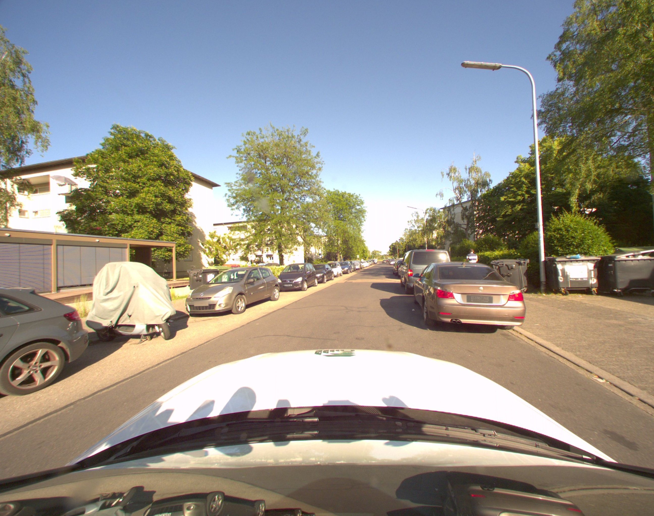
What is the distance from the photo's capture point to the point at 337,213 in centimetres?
6737

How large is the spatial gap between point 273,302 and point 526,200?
4387cm

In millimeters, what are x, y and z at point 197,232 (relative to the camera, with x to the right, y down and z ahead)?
(-17571, -3103, 31983)

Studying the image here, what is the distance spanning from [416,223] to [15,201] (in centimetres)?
6802

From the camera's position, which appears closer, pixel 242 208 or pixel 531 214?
pixel 242 208

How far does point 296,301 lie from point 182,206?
829 inches

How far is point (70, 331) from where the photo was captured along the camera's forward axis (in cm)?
358

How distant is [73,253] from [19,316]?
38.9ft

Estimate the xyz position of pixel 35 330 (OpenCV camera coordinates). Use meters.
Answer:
(-3.91, 0.96, 3.23)

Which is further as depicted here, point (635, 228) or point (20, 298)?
point (635, 228)

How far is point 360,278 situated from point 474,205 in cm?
2053

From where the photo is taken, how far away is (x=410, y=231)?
6844cm

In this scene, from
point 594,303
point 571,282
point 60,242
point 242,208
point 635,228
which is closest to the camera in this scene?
point 594,303

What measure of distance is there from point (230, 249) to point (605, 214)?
48689 millimetres

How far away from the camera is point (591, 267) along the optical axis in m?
8.08

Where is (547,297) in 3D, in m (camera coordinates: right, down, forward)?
(7.17, 1.34, 8.13)

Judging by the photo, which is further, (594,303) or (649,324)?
(594,303)

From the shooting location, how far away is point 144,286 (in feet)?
16.7

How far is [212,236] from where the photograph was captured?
32.4 metres

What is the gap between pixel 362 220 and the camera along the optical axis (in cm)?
7038

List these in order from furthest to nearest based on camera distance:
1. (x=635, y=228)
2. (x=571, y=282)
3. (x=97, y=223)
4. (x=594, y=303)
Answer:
(x=635, y=228)
(x=97, y=223)
(x=571, y=282)
(x=594, y=303)

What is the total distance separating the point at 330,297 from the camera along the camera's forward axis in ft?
33.9

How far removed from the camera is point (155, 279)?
17.7ft
